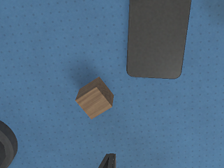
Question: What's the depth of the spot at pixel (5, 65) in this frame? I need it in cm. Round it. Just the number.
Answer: 38

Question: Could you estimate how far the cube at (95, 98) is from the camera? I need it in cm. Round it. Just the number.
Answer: 35

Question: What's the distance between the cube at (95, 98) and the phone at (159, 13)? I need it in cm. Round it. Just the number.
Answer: 12

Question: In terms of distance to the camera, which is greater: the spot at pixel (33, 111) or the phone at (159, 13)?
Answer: spot at pixel (33, 111)

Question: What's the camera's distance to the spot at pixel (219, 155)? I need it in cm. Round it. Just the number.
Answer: 41

